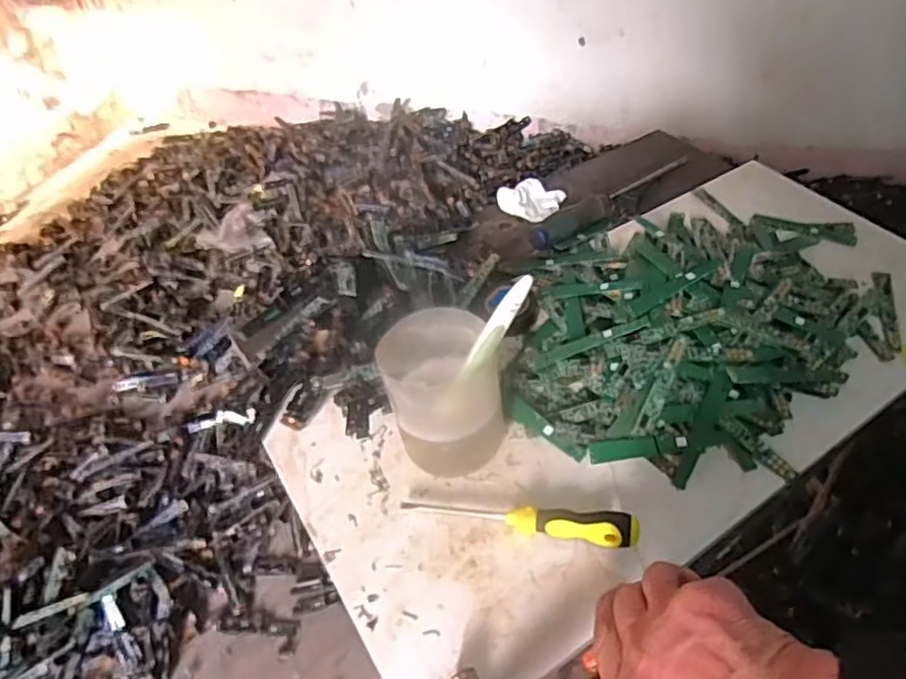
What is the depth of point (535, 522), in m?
0.429
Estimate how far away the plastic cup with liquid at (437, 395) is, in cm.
45.9
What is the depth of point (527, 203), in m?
0.706
